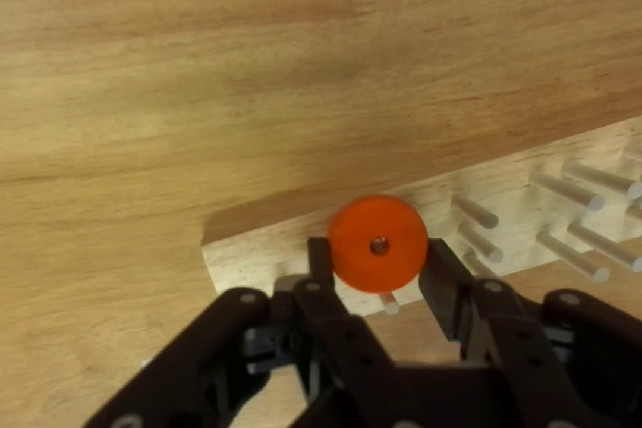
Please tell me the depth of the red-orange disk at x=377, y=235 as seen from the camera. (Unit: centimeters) 15.0 cm
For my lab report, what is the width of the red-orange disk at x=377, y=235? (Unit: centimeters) 3.3 cm
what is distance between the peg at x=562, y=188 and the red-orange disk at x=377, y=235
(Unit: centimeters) 7.7 cm
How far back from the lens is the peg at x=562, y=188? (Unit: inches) 6.5 in
